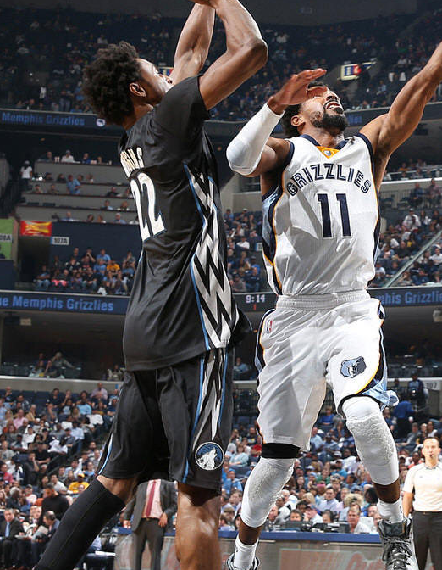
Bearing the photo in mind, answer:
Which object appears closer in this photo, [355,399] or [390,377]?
[355,399]

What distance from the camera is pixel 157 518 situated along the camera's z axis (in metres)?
13.8

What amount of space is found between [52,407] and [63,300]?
176 inches

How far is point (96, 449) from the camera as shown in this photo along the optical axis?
2515 centimetres

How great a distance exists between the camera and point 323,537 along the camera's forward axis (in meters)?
14.3

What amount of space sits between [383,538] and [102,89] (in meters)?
2.38

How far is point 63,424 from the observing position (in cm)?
2674

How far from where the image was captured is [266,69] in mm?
41037

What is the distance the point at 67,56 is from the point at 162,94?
38615 millimetres

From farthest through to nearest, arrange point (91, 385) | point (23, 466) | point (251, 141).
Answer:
point (91, 385) → point (23, 466) → point (251, 141)

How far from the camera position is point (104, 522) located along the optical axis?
3.46 metres

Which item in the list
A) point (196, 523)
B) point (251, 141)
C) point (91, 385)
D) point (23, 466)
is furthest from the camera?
point (91, 385)

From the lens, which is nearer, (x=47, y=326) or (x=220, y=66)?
(x=220, y=66)

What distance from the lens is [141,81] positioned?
379 cm

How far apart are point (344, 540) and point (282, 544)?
1324 mm

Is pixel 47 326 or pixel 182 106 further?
pixel 47 326

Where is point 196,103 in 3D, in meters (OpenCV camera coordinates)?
(-0.09, -0.63, 3.45)

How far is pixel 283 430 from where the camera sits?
4715 millimetres

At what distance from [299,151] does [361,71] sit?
33514mm

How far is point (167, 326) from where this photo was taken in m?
3.48

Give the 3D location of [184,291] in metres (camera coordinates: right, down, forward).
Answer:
(-0.13, 0.02, 3.52)

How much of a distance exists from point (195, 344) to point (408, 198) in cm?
2921

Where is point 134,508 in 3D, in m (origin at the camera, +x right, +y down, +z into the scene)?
(-1.31, 3.36, 14.74)
